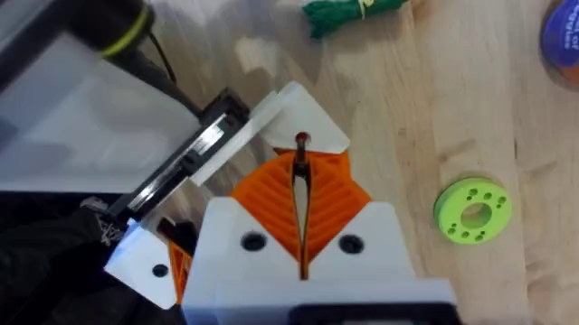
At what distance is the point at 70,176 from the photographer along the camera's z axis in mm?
140

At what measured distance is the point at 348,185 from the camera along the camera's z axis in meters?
0.151

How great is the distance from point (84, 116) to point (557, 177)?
1.611 ft

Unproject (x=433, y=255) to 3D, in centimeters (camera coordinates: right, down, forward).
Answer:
(18.9, 13.1, 44.5)

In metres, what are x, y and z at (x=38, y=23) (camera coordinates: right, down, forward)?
(-0.065, -0.034, 0.084)

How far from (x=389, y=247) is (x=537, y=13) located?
1.174 feet

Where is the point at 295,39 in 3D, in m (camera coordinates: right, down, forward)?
(0.002, -0.124, 0.344)

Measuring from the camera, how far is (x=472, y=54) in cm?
35.1

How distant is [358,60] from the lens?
0.353 m

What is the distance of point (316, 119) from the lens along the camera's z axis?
0.682 ft

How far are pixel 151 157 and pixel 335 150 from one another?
11.1 centimetres

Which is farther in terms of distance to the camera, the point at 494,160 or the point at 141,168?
the point at 494,160

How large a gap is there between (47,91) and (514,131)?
0.434 m

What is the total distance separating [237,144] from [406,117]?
24.7cm

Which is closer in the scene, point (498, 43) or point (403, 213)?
point (498, 43)

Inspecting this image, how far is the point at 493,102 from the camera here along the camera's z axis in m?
0.370

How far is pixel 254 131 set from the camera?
19.2 centimetres

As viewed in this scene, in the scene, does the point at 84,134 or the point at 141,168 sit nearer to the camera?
the point at 84,134

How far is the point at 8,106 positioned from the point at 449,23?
1.199 ft

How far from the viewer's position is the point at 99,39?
0.093 metres

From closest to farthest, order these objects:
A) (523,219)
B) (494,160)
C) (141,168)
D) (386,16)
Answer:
1. (141,168)
2. (386,16)
3. (494,160)
4. (523,219)

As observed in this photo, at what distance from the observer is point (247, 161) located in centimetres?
39.3

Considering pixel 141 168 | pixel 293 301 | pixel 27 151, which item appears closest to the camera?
pixel 293 301
